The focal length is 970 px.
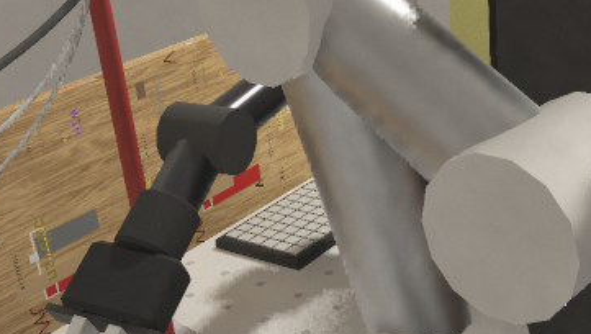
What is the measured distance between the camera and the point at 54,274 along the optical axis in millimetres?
1135

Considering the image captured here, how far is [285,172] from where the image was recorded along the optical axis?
141.8 cm

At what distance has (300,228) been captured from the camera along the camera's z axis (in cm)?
120.3

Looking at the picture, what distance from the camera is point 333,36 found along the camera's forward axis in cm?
60.8

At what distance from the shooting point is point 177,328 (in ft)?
3.36

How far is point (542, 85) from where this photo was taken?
706 mm

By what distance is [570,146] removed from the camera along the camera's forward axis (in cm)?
51.7
